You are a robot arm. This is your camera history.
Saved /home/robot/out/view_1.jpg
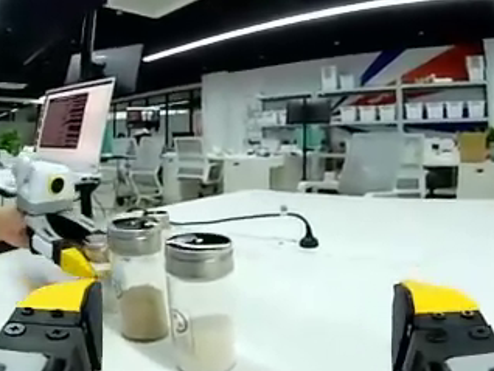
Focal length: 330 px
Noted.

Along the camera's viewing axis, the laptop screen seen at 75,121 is 797 mm out.
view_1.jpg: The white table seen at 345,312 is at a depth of 359 mm.
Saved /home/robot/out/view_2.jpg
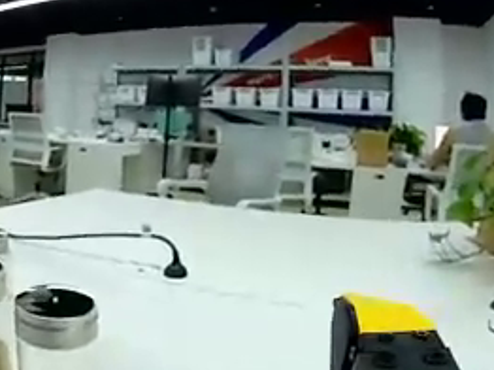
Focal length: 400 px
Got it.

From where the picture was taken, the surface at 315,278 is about 661 mm away.
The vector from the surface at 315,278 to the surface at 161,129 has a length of 4412 mm.
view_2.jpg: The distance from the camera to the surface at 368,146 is 2868 mm.
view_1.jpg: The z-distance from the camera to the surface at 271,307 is 387 mm.
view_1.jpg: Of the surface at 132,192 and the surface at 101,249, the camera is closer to the surface at 101,249.
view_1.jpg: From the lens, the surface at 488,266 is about 413 mm away.
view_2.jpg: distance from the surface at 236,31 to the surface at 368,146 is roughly 3133 mm
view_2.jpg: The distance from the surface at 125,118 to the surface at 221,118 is 1294 mm.
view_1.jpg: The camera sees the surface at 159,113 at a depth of 5291 mm.
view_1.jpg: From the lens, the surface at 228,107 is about 5457 mm away.
